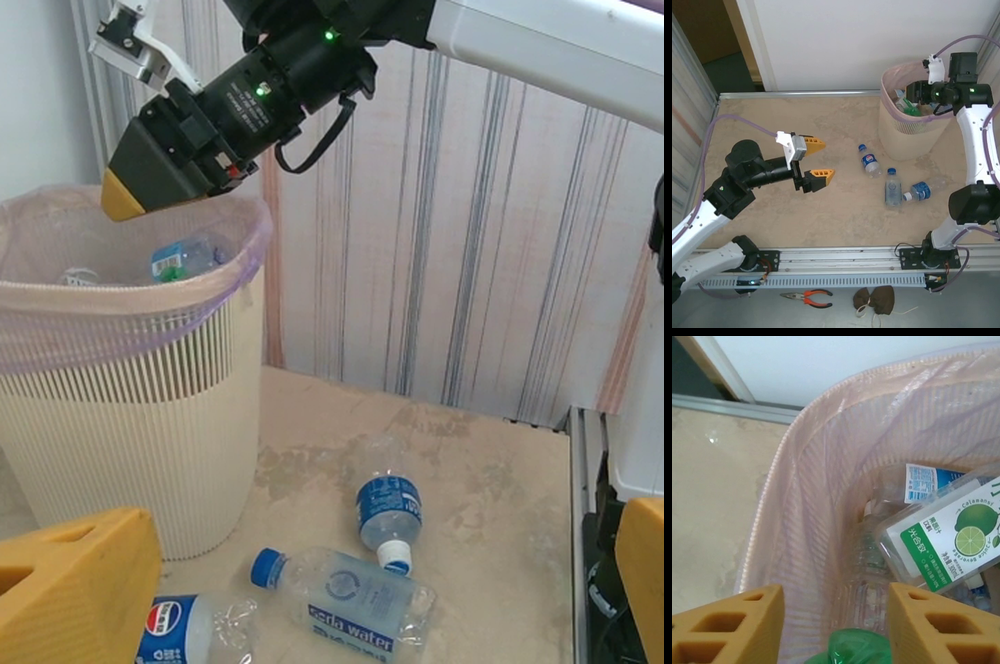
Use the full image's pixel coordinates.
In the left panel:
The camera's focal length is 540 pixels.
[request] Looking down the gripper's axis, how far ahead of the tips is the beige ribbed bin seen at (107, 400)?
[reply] About 11 inches, forward only.
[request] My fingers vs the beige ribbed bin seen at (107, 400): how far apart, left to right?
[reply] It comes to 8 inches left.
